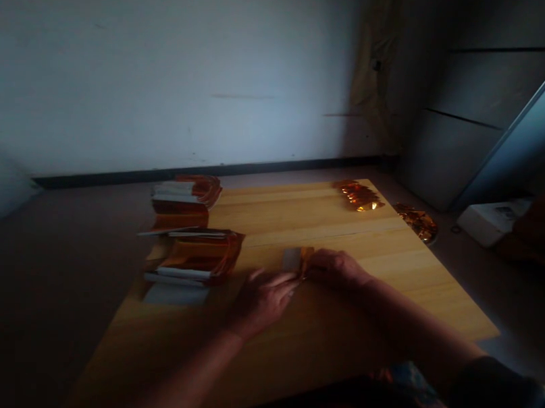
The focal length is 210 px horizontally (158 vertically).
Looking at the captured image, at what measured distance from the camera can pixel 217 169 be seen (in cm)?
176.0

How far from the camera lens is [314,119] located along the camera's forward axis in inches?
57.47

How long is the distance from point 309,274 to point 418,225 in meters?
0.876

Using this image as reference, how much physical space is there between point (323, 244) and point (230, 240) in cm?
20.3

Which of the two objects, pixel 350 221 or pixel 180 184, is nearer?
pixel 350 221

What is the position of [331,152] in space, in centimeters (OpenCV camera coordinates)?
(47.4, -56.2, 164.7)

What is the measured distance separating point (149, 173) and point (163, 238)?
1550mm

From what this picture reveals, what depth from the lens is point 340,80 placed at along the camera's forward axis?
4.008ft

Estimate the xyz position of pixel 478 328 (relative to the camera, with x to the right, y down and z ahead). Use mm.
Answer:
(334, 279, 292)

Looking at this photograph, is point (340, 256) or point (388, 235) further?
point (388, 235)

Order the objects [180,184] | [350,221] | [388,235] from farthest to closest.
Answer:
[180,184] → [350,221] → [388,235]

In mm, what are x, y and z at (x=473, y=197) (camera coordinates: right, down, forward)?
(1152, -42, 972)

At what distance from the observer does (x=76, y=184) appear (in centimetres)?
199.8

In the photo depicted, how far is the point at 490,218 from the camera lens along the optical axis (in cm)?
87.0

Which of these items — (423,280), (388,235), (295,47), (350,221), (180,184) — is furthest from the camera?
(295,47)

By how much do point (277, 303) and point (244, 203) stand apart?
37.1cm

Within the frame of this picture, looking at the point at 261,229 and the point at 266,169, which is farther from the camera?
the point at 266,169

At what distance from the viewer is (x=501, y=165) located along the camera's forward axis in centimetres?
77.4

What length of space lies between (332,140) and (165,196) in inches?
52.33

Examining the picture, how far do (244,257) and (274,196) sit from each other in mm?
261

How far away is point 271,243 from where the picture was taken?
52.0 centimetres

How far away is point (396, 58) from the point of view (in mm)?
1016

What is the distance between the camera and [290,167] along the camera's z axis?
75.66 inches
